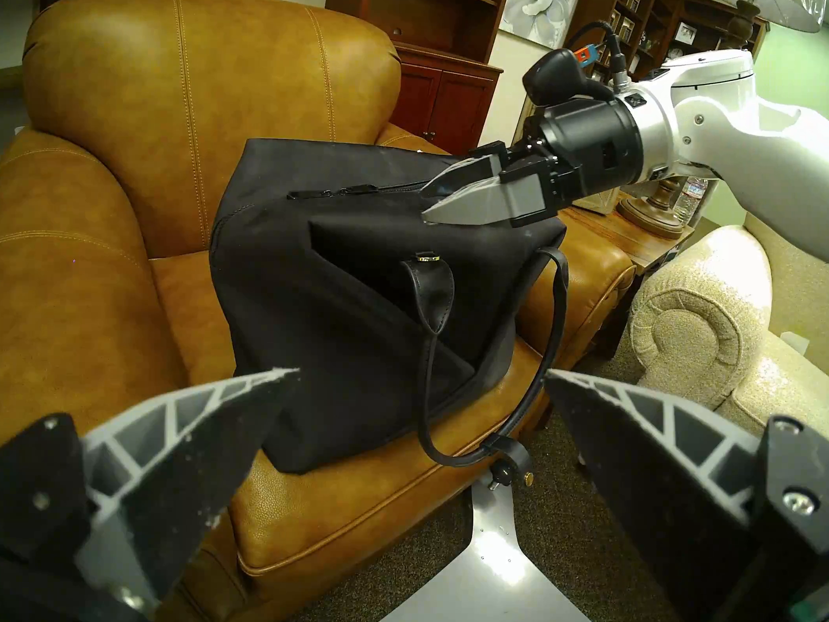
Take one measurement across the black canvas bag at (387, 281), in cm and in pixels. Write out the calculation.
Actual span ≈ 33.7 cm
Edges: (384, 443), (390, 148)
Span in pixels = √((390 - 384)² + (443 - 148)²) = 295 px
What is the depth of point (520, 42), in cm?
267.2
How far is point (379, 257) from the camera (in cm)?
29.7
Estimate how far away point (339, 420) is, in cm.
36.5
